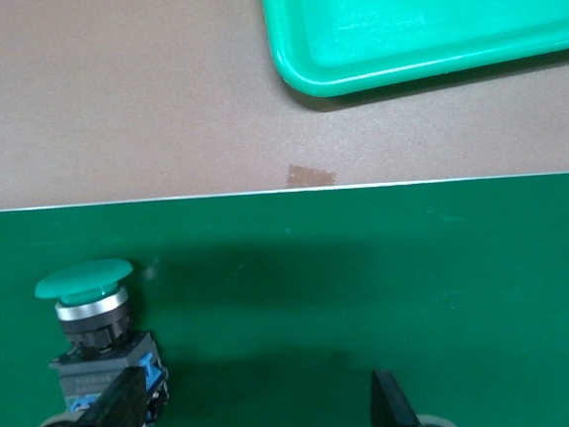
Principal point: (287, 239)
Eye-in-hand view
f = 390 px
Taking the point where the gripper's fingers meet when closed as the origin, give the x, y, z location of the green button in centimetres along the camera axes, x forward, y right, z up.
(0.1, -7.7, 4.1)
